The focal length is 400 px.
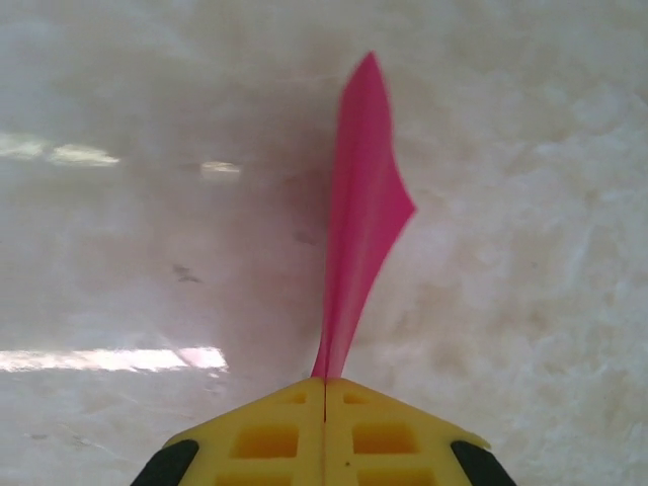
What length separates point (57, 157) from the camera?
139 millimetres

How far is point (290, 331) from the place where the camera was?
189 millimetres

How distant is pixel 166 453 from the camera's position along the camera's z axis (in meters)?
0.06

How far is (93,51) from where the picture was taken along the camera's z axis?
13.6 cm

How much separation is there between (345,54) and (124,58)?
8.7cm

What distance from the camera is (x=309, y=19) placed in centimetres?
16.1

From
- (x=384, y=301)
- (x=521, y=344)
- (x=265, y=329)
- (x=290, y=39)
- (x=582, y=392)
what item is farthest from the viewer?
(x=582, y=392)

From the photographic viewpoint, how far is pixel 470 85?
197 millimetres

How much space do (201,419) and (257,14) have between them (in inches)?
6.89

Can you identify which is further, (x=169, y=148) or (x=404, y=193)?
(x=404, y=193)

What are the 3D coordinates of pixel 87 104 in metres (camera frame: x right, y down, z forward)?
(-0.084, -0.050, 0.139)

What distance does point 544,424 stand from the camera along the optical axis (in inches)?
11.17

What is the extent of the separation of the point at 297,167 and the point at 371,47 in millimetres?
62

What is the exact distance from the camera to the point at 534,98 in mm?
214

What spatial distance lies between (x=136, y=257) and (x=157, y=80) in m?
0.07

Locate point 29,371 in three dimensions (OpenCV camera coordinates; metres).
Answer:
(-0.113, 0.048, 0.151)

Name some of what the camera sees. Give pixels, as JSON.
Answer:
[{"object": "paper plane", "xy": [363, 203]}]

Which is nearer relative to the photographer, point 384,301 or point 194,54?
point 194,54
